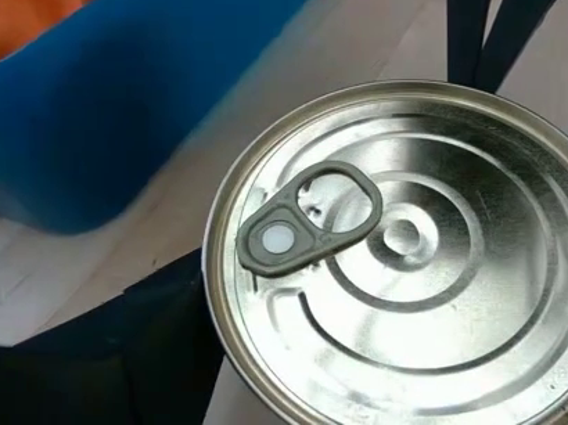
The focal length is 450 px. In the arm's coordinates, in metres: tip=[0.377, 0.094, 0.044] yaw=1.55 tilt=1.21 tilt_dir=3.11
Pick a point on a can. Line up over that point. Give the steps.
Can: pixel (417, 259)
Going straight down, the gripper lands at: (393, 258)
Error right in the picture ≈ 0.002 m
Error up in the picture ≈ -0.017 m
Picture right, in the arm's axes = (cos(yaw), sin(yaw)) = (cos(1.55), sin(1.55)) = (0.021, 1.000)
Picture up, in the arm's axes = (-sin(yaw), cos(yaw)) = (-1.000, 0.021)
Move = error right × picture right + error up × picture up = 0.002 × (0.021, 1.000) + (-0.017) × (-1.000, 0.021) = (0.017, 0.002) m
New position = tip + move = (0.377, 0.094) + (0.017, 0.002) = (0.394, 0.096) m
Distance to move = √(0.017² + 0.002²) = 0.017 m
Already lined up (within 0.02 m)? 0.017 < 0.02, so yes
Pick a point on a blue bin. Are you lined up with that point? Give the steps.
Blue bin: pixel (112, 79)
Going straight down, the gripper lands at: (393, 258)
Error right in the picture ≈ -0.086 m
Error up in the picture ≈ 0.057 m
Picture right, in the arm's axes = (cos(yaw), sin(yaw)) = (cos(1.55), sin(1.55)) = (0.021, 1.000)
Picture up, in the arm's axes = (-sin(yaw), cos(yaw)) = (-1.000, 0.021)
Move = error right × picture right + error up × picture up = -0.086 × (0.021, 1.000) + 0.057 × (-1.000, 0.021) = (-0.059, -0.085) m
New position = tip + move = (0.377, 0.094) + (-0.059, -0.085) = (0.318, 0.009) m
Distance to move = √((-0.059)² + (-0.085)²) = 0.103 m
Lined up (within 0.02 m)? 0.103 ≥ 0.02, so no
